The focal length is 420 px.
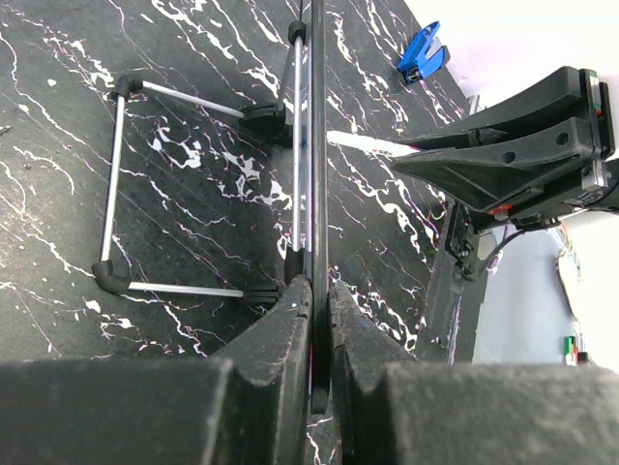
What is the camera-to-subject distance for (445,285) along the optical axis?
0.55m

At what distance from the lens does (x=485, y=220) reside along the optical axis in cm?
61.2

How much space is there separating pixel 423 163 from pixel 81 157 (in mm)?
229

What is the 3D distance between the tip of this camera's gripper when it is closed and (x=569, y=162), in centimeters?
18.2

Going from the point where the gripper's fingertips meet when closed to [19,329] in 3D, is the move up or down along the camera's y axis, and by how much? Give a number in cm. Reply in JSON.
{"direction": "down", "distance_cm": 3.4}

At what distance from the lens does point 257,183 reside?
0.37m

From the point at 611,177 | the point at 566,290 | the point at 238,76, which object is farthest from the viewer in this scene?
the point at 566,290

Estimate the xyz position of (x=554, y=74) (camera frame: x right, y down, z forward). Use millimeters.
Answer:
(150, -96, 248)

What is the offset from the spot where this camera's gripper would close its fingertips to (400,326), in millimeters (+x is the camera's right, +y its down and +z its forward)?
(99, 86, 314)

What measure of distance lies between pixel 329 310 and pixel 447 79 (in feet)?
2.32

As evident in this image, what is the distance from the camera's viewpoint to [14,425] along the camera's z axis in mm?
30

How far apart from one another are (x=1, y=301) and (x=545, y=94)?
0.34 metres

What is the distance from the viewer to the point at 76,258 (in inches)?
10.21

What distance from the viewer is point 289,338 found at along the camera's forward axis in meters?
0.09

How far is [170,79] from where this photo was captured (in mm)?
336

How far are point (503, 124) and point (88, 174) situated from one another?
0.898 ft

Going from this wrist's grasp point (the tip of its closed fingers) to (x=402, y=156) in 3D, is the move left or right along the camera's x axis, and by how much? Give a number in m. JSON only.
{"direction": "right", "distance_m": 0.065}

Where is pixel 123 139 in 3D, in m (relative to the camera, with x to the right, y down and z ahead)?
(-0.130, -0.065, 0.297)

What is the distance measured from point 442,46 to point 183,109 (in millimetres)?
513

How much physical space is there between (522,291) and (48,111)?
0.74m

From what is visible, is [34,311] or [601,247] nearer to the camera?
[34,311]

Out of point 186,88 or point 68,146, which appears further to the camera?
point 186,88

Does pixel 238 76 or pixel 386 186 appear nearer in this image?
pixel 238 76

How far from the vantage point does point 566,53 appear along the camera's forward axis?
0.68 m

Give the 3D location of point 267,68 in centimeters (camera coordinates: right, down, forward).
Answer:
(-4.1, -16.2, 41.5)

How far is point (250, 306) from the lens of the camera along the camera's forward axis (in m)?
0.34

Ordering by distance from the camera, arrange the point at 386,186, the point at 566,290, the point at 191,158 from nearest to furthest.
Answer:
the point at 191,158
the point at 386,186
the point at 566,290
